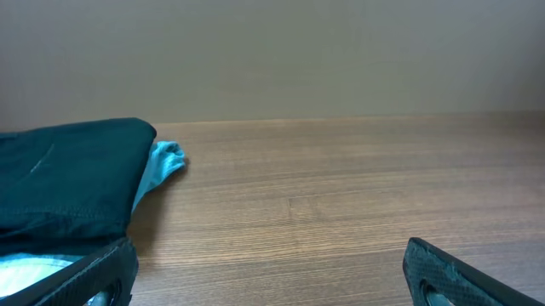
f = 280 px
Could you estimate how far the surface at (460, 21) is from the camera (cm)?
Roughly 55.2 centimetres
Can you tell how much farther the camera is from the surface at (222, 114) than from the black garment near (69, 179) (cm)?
Roughly 28.8 centimetres
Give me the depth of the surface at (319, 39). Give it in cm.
Roughly 54.4 centimetres
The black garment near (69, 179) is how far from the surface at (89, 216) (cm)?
Roughly 7.8 centimetres
